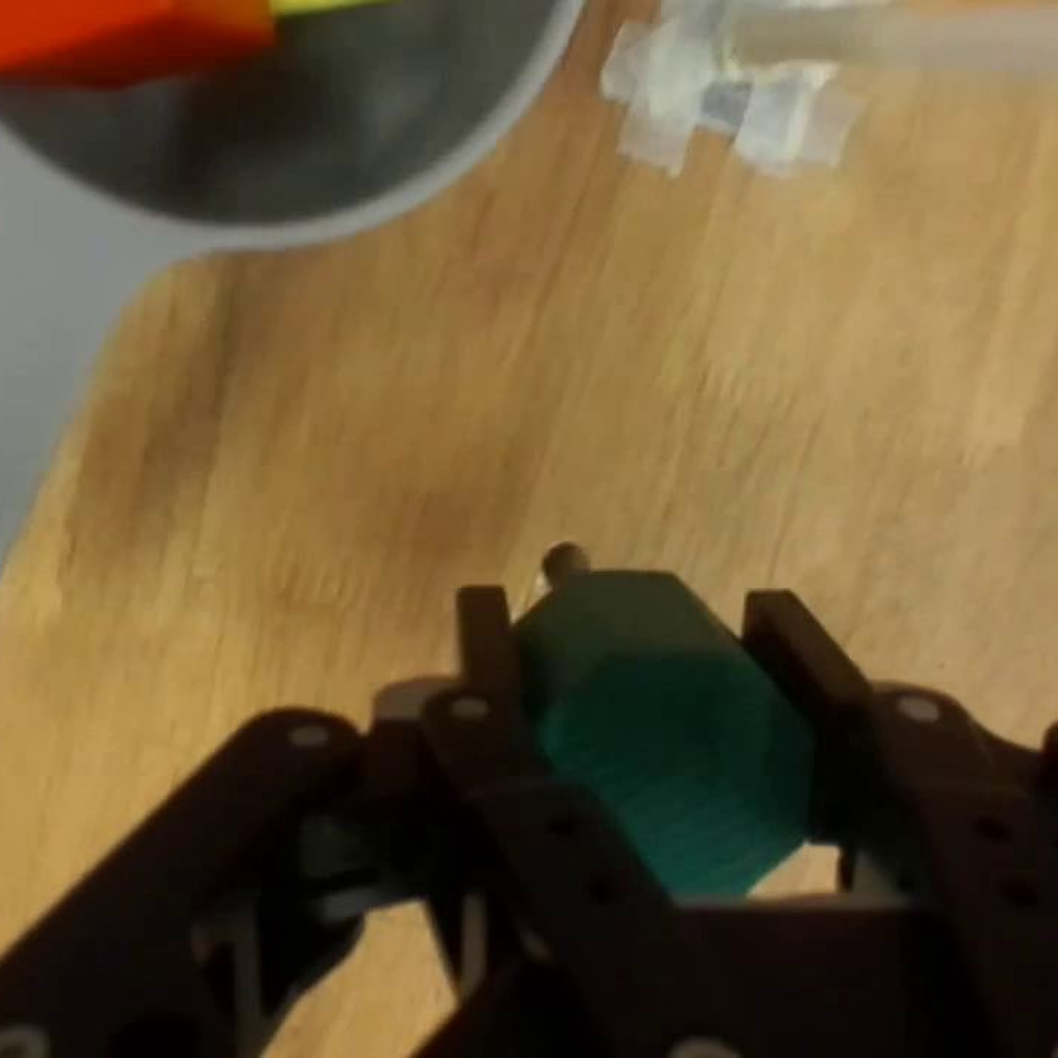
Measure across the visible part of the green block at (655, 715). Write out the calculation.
True size ≈ 5.0 cm
Endpoints: (543, 585), (781, 861)
Size in the image = √((781 - 543)² + (861 - 585)²) = 364 px
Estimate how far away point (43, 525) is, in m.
0.192
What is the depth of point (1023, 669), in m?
0.232
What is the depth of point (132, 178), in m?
0.146
